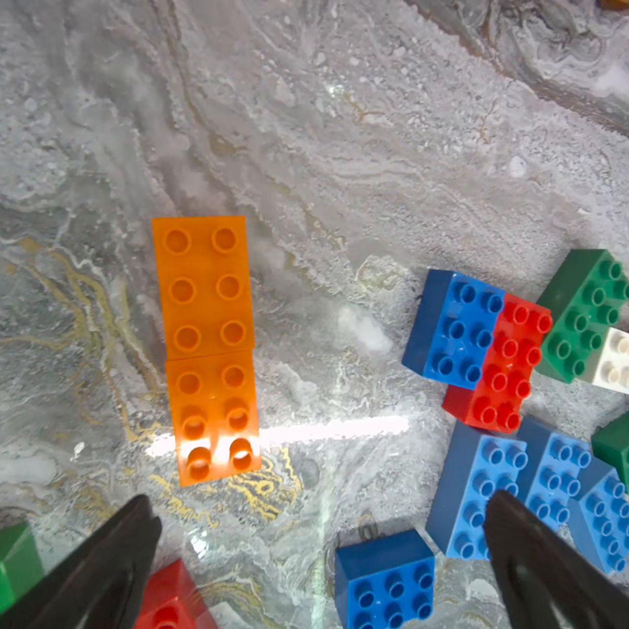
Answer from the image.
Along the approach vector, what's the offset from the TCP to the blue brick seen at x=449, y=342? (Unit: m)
Something like 0.077 m.
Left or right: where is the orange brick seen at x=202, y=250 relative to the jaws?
Hmm, left.
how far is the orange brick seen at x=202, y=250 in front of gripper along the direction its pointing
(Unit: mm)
Around 60 mm to go.
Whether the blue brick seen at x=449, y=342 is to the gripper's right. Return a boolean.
True
